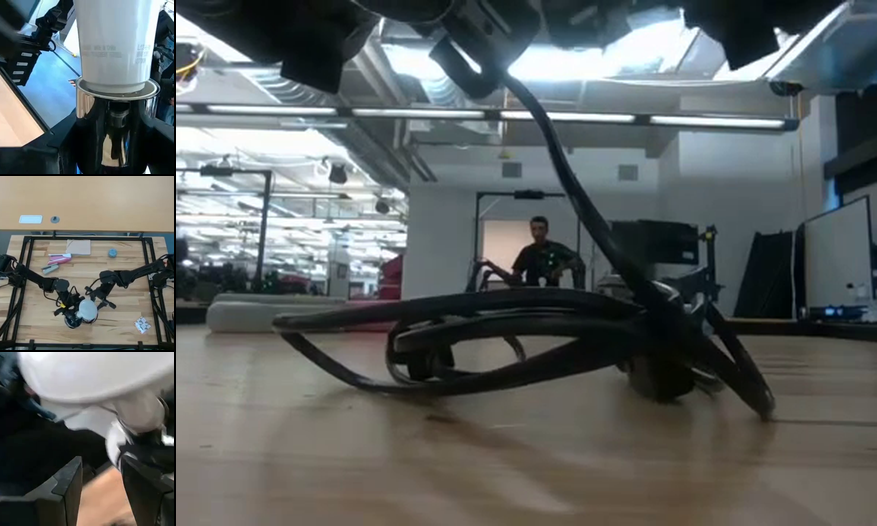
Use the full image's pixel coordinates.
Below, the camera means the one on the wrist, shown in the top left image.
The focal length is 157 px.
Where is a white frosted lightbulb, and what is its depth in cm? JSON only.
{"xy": [114, 46], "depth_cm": 6.5}
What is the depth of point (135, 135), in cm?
7.1
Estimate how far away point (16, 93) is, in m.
0.365
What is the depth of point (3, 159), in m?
0.037
